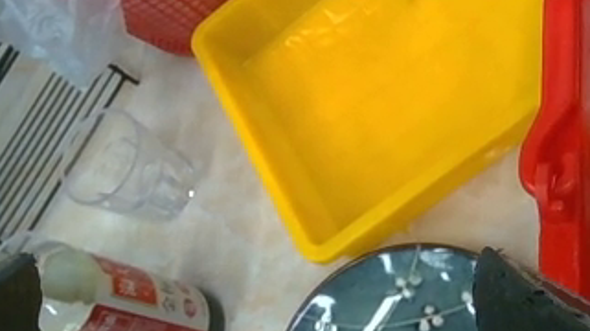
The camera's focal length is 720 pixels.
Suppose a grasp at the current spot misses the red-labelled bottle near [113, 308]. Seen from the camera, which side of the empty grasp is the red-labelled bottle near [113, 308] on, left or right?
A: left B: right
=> A
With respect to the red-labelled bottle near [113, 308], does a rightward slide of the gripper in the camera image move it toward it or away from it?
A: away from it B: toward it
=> A
